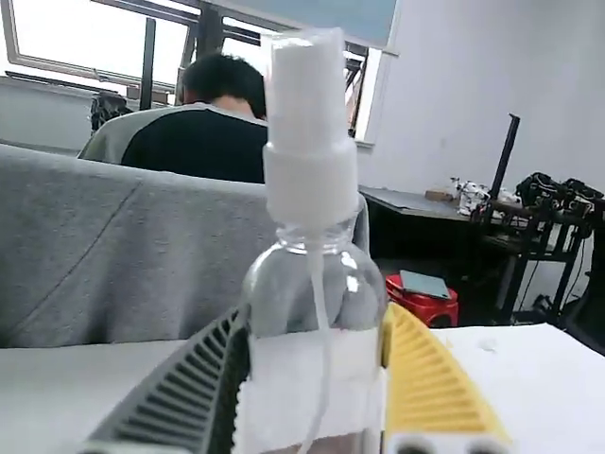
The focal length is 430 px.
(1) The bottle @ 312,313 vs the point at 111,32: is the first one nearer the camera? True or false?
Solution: true
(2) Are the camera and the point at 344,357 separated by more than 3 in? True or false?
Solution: true
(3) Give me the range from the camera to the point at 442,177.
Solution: Somewhere near 221.7 cm.
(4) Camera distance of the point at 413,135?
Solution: 213.2 cm from the camera.
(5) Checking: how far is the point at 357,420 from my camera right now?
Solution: About 11.2 cm from the camera.
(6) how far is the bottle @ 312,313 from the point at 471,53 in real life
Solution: I get 230.3 cm.
